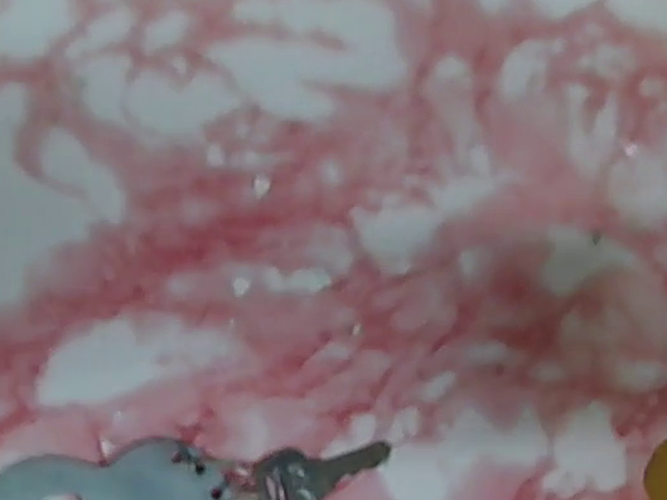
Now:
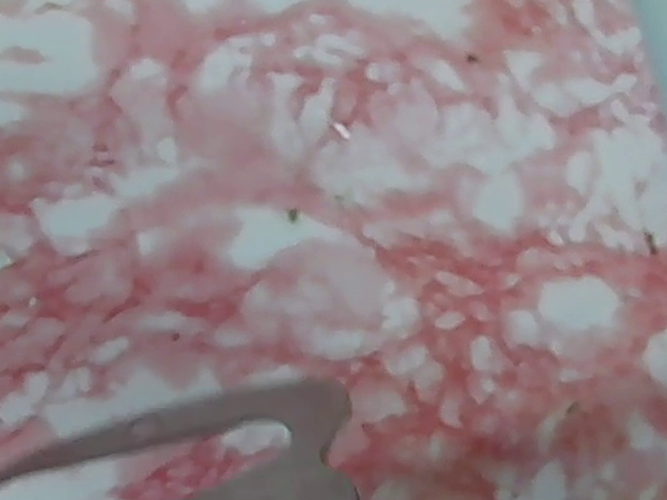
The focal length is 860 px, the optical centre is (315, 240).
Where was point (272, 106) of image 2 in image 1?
[568, 118]
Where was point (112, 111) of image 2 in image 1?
[424, 112]
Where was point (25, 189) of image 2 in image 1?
[342, 196]
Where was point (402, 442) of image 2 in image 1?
out of view
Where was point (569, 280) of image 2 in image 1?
out of view
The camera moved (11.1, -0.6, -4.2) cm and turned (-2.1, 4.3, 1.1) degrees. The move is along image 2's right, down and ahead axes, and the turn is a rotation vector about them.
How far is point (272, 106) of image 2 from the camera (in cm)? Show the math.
Same point in image 1: (568, 118)
Lens distortion: too large to triangulate
Estimated depth ~ 43.8 cm
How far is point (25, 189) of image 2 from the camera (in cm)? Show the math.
Same point in image 1: (342, 196)
Lens distortion: too large to triangulate
Estimated depth ~ 35.4 cm
